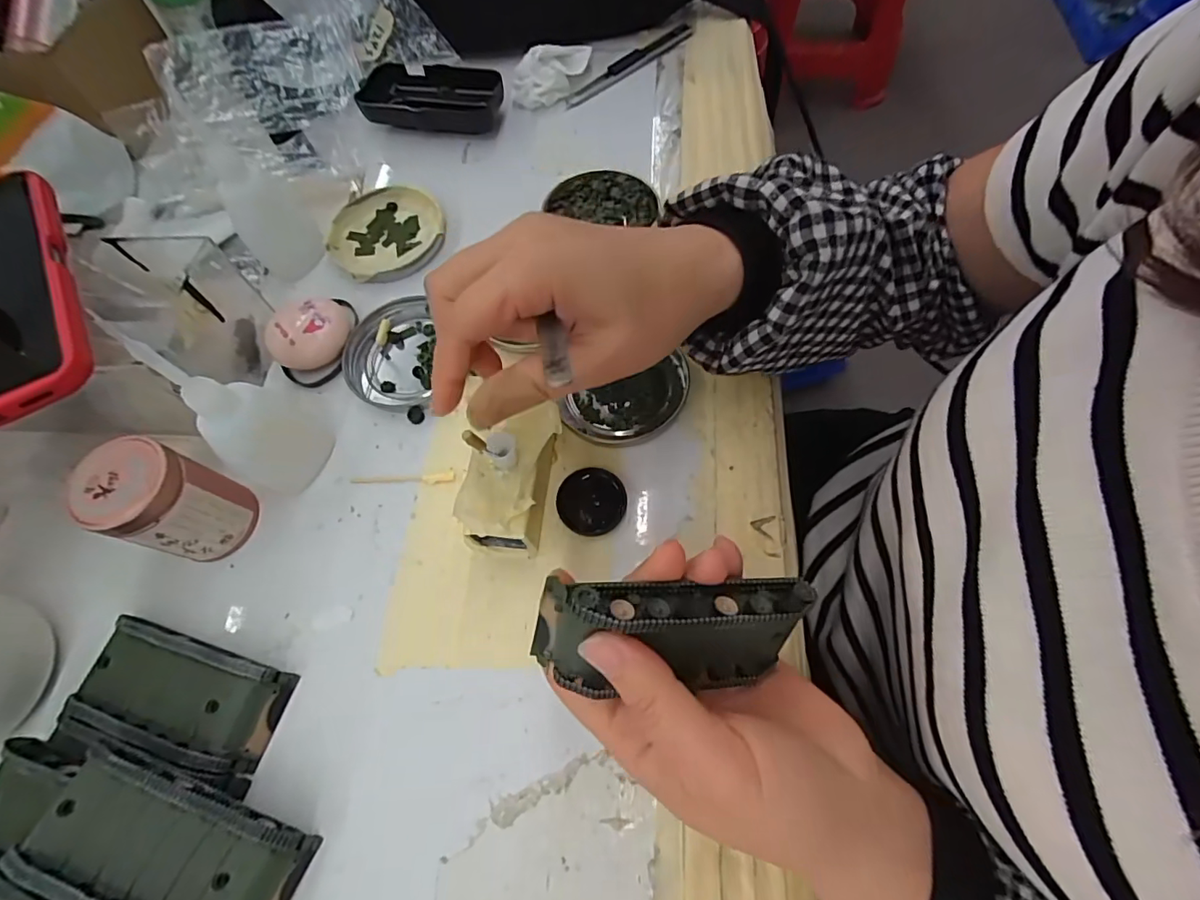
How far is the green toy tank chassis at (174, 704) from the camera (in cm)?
24.6
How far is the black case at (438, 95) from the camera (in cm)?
41.0
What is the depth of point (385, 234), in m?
0.36
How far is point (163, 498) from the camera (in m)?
0.24
